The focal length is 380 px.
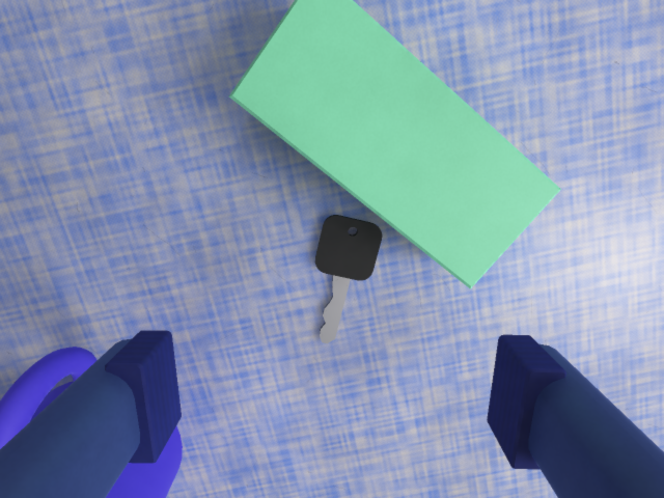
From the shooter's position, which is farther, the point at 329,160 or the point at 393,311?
the point at 393,311

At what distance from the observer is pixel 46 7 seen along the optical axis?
0.470 ft

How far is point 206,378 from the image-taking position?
18.2cm

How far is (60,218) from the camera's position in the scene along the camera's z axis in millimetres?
162

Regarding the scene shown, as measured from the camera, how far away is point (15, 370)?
0.585 feet

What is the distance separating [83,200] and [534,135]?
191 millimetres

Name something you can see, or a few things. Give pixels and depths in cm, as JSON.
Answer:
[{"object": "key", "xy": [344, 263], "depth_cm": 16.7}, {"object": "block", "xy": [393, 135], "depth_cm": 11.9}]

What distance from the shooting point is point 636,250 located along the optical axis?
0.172m

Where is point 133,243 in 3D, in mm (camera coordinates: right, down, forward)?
(-86, -2, 165)

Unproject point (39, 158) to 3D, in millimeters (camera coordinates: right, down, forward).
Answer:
(-119, -37, 156)

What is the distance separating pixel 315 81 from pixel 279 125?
0.017m

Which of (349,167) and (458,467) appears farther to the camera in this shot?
(458,467)

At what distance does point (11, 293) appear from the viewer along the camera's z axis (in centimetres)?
16.9

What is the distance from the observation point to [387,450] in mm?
194

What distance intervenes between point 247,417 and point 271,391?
0.019m

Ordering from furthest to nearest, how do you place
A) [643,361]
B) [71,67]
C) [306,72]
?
[643,361], [71,67], [306,72]

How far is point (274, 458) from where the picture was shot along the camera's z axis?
193mm

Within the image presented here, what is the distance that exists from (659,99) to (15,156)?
264 mm
